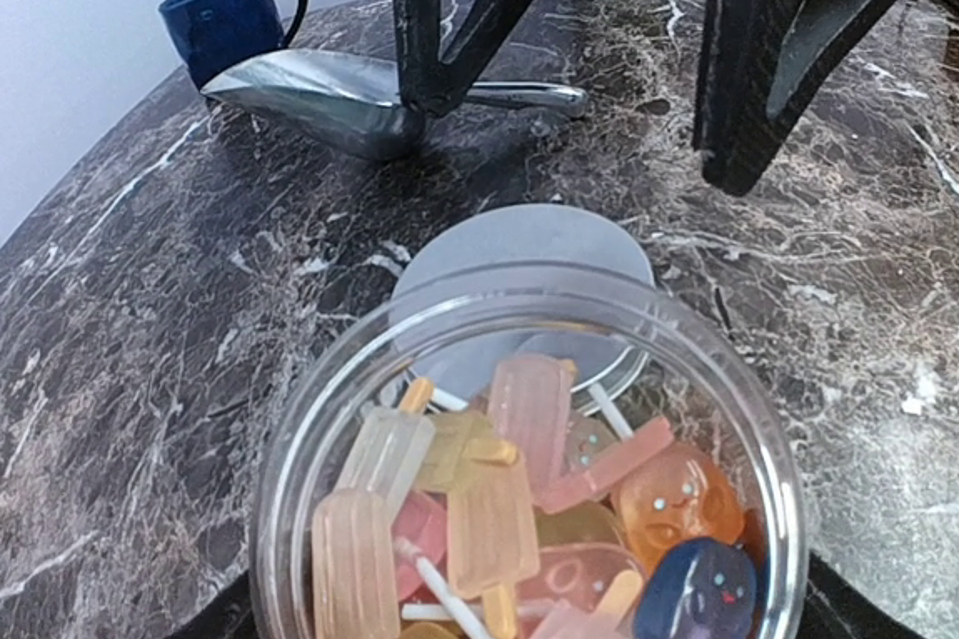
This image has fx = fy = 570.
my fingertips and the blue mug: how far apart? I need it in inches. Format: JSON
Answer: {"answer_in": 16.2}
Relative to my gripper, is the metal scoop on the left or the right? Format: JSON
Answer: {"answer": "left"}
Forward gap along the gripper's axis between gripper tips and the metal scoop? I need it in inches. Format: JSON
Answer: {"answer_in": 6.7}
